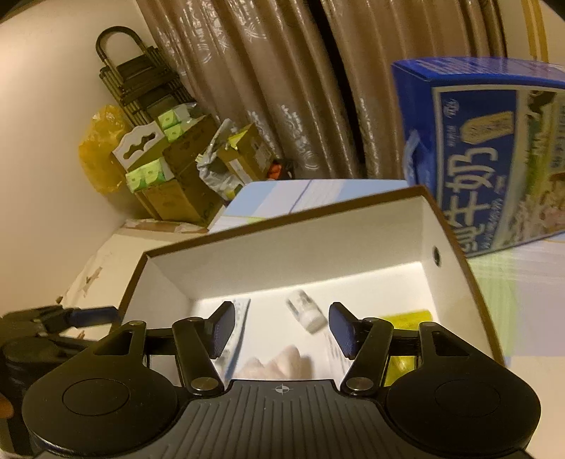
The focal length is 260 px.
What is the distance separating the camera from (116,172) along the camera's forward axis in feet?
3.85

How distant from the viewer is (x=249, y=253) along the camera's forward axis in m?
0.30

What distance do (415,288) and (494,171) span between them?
0.528ft

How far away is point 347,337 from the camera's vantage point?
100mm

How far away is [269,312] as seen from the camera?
0.33m

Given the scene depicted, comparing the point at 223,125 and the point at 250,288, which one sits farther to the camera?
the point at 223,125

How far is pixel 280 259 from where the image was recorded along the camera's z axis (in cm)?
30.6

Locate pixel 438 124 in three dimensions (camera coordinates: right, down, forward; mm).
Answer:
(122, -95, 166)

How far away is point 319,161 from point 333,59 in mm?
640

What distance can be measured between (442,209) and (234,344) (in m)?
0.28

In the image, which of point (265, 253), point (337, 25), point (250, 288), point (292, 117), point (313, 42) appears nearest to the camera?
point (265, 253)

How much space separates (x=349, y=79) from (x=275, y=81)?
0.42 metres

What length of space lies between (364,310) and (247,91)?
1455 mm

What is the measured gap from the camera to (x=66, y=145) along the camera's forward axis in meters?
1.06

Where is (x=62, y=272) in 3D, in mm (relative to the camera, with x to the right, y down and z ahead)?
(-1319, 166, 1173)

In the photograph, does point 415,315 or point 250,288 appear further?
point 250,288

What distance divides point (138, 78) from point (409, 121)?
5.746 feet

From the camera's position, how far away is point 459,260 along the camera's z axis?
0.17 m

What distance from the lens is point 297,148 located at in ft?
5.19

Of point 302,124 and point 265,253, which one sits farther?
point 302,124

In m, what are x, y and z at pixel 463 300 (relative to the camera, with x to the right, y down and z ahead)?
(0.142, 0.044, 0.169)

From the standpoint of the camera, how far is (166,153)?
92.7 centimetres

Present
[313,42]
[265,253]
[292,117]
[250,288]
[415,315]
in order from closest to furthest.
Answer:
[415,315]
[265,253]
[250,288]
[313,42]
[292,117]
